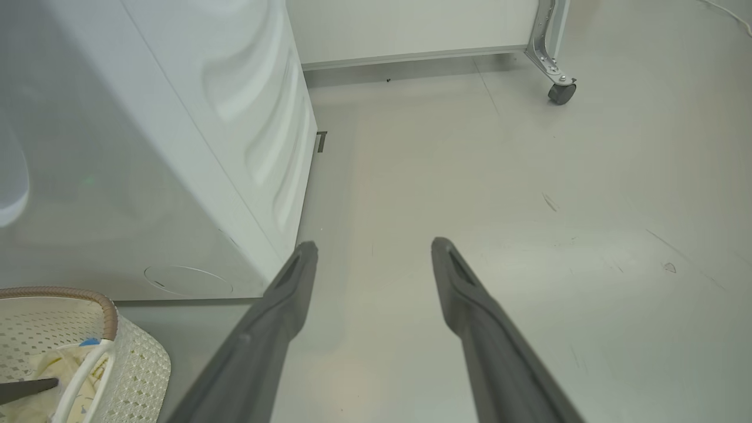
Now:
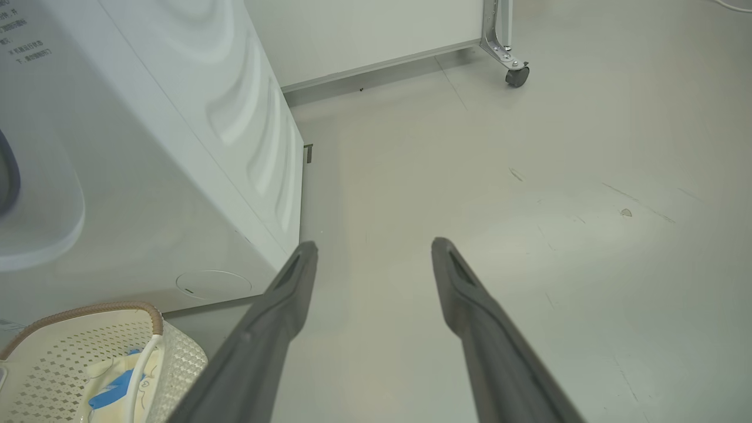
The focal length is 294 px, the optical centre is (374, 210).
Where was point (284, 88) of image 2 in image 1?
[305, 65]
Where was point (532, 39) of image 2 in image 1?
[580, 55]
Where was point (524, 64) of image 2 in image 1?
[572, 81]
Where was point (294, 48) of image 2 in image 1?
[322, 23]
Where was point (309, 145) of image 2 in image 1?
[323, 133]
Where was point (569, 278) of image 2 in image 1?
[600, 336]
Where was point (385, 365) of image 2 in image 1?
[373, 408]
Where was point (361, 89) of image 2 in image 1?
[387, 80]
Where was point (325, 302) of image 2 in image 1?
[314, 318]
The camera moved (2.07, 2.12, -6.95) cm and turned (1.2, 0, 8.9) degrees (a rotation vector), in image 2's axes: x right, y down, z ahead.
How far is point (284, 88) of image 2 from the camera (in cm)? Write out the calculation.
In image 1: (305, 65)
Lens distortion: small
Corrected for the turn = (305, 65) rotated by (-1.2, 0, -8.9) degrees = (285, 85)
Parallax in y = 85 - 88 = -3 px, too small to triangulate
Depth ~ 85.2 cm
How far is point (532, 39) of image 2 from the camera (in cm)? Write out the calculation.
In image 1: (580, 55)
Lens distortion: small
Corrected for the turn = (580, 55) rotated by (-1.2, 0, -8.9) degrees = (552, 33)
Parallax in x = 552 - 532 = 20 px
Pixels from centre = 552 - 374 = 178 px
Depth = (focal length * move right - pixels from centre * move ahead) / parallax = (294 * 2.07 - 178 * (-6.95)) / 20 = (608.58 - (-1237.1)) / 20 = 1845.68 / 20 = 92.3 cm
